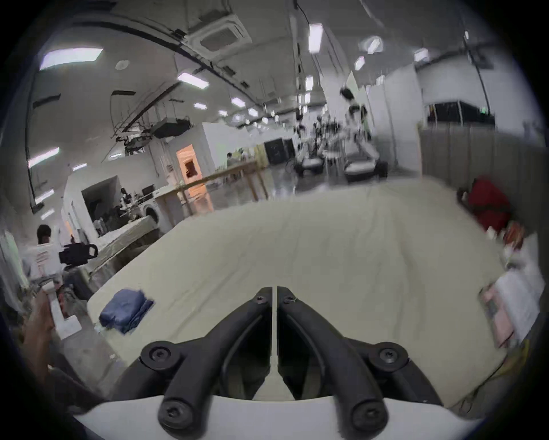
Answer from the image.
Query: Which is further into the scene, point (355, 115) or point (176, 174)?
Result: Farther: point (176, 174)
Query: Which is further into the scene, point (348, 208) or point (328, 93)?
Result: Farther: point (328, 93)
Query: Which is further into the scene, point (240, 229) or point (297, 181)?
Result: Farther: point (297, 181)
